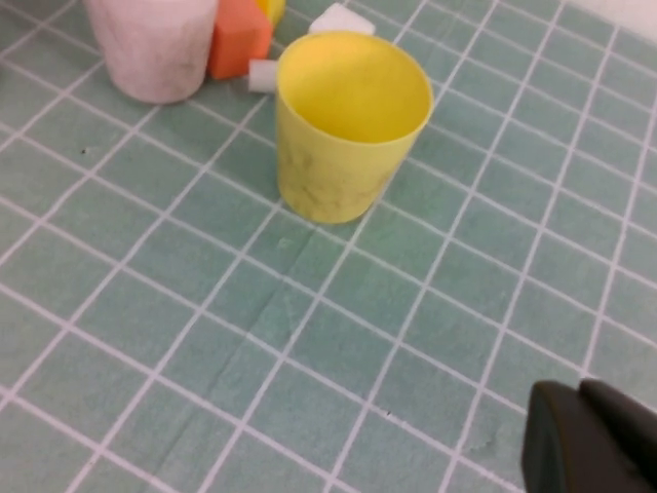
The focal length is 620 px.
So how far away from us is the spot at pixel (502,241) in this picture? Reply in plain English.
That's 38.1 cm.

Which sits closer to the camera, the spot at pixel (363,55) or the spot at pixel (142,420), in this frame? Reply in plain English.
The closer one is the spot at pixel (142,420).

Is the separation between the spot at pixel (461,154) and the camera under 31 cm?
No.

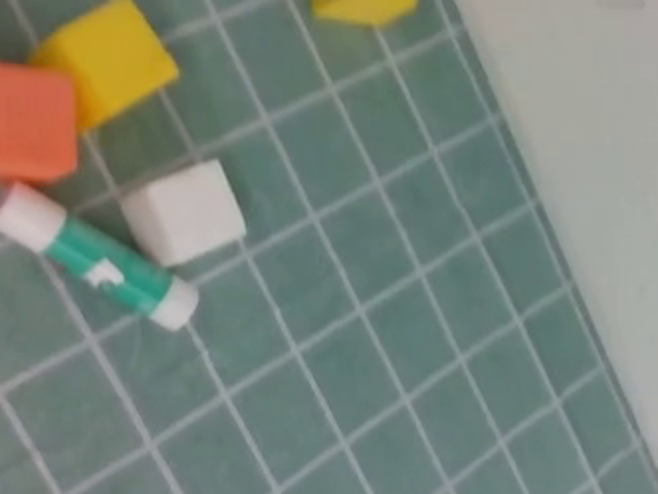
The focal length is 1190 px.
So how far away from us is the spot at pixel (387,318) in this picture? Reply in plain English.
That's 56.3 cm.

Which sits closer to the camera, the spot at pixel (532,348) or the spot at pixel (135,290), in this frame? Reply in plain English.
The closer one is the spot at pixel (135,290).

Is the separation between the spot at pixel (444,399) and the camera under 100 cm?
Yes.

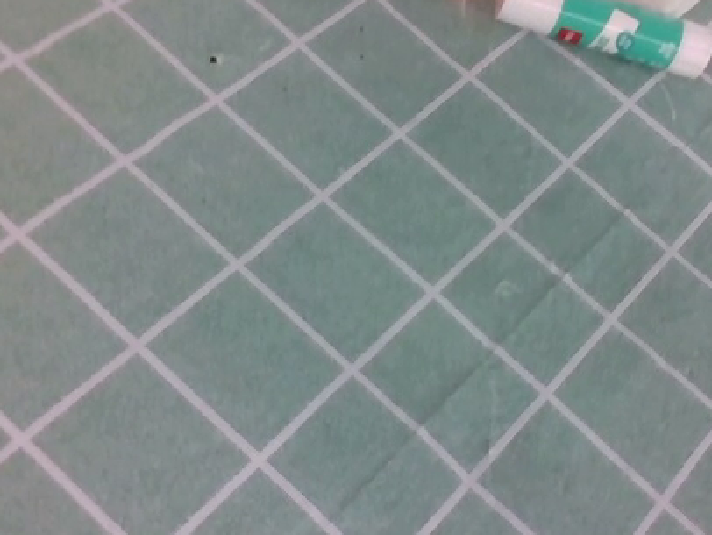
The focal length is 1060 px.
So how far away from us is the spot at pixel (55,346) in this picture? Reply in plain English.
That's 30.2 cm.

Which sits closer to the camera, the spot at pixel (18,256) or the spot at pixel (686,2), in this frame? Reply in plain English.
The closer one is the spot at pixel (18,256).

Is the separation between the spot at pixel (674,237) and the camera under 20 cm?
No.

